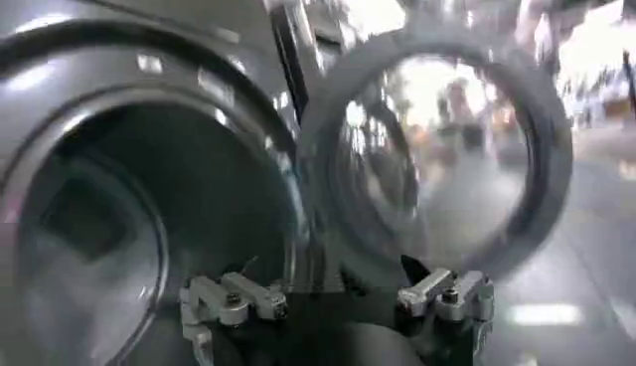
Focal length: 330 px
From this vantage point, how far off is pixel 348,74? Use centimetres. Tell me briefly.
Pixel 348,74 is at a depth of 65.2 cm.
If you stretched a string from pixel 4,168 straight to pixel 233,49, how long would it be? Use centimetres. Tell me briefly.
Straight-line distance, pixel 4,168 to pixel 233,49: 40.2 cm.
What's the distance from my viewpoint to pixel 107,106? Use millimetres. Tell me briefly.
Measured from the camera, pixel 107,106 is 408 mm away.
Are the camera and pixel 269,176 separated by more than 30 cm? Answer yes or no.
Yes.
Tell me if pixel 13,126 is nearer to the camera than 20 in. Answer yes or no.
Yes.
